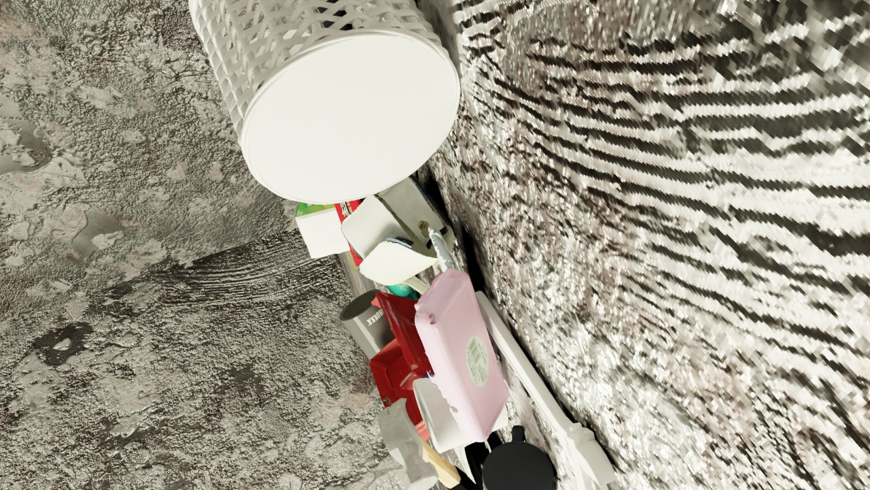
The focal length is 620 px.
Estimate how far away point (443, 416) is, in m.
0.736
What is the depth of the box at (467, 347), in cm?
65.2
